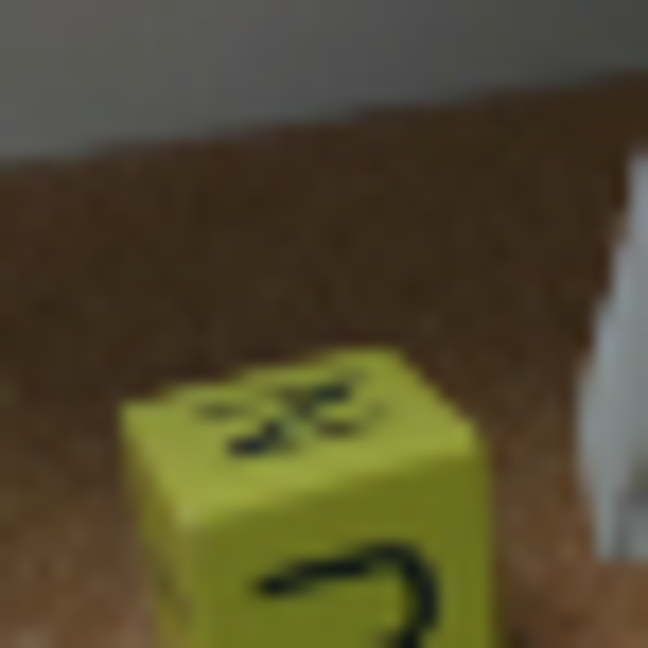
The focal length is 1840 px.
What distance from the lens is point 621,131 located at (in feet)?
1.43

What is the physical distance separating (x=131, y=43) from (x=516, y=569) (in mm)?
252

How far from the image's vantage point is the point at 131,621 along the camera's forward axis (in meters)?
0.24

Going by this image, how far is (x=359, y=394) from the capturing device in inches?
8.51

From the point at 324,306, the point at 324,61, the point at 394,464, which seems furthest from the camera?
the point at 324,61

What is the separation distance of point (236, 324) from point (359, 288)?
2.6 cm

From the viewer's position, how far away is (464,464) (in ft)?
0.66

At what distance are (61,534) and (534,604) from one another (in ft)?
0.24

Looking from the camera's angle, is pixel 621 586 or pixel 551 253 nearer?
pixel 621 586

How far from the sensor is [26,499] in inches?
11.02

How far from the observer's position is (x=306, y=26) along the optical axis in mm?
465

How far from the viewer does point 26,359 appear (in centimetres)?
34.0

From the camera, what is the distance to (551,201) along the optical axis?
15.51 inches

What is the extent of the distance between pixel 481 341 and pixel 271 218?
9.4cm

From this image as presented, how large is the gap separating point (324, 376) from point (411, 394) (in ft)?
0.04

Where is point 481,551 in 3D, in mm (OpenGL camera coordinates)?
(18, -26, -206)

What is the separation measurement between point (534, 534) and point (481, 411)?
43 mm

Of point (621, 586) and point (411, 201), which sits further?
point (411, 201)

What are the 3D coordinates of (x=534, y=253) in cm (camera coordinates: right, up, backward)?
(4.1, 1.3, -36.3)

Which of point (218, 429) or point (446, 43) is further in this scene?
point (446, 43)

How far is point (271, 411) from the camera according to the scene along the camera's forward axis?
21.3cm

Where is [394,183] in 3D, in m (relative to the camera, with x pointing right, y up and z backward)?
(0.016, 0.031, -0.420)

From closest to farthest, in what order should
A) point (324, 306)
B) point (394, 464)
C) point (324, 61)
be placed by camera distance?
point (394, 464) → point (324, 306) → point (324, 61)
